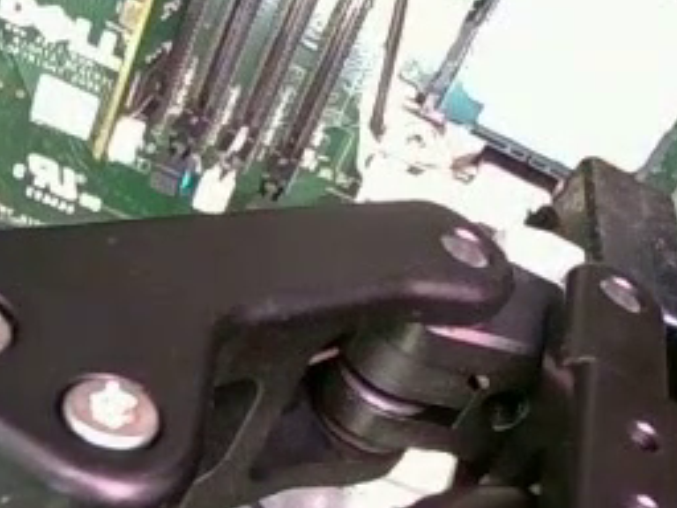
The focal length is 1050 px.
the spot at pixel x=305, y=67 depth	228 mm
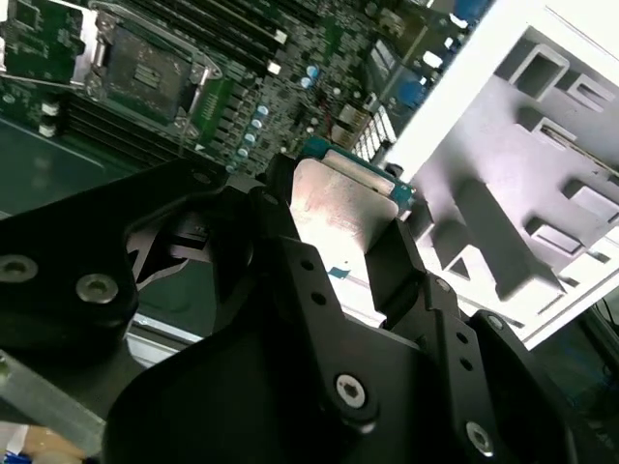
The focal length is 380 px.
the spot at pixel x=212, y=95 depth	308 mm
